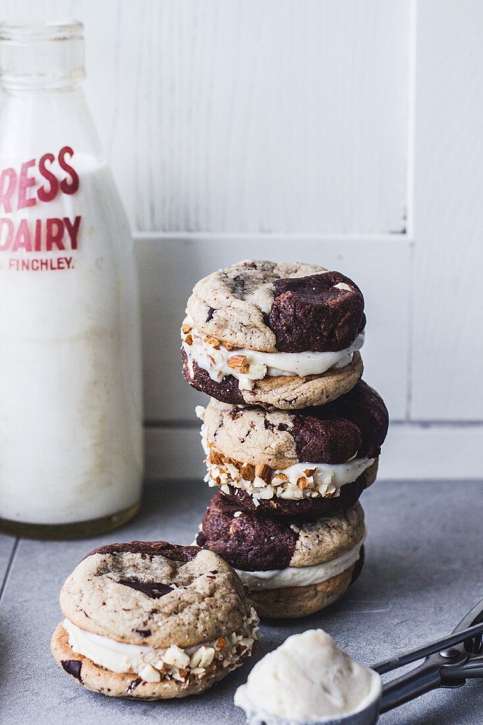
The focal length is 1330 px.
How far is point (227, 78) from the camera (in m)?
0.660
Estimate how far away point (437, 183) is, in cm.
66.8
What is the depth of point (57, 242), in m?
0.597
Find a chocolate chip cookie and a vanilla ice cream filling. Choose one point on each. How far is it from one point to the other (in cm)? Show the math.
Chocolate chip cookie: at (153, 621), depth ≈ 49.3 cm
Vanilla ice cream filling: at (167, 656), depth ≈ 49.1 cm
Difference in the image plane ≈ 1.3 cm
Depth difference = 49.3 − 49.1 = 0.2 cm
Straight-line distance = √(difference in the image plane² + depth difference²) = √(1.3² + 0.2²) = 1.3 cm
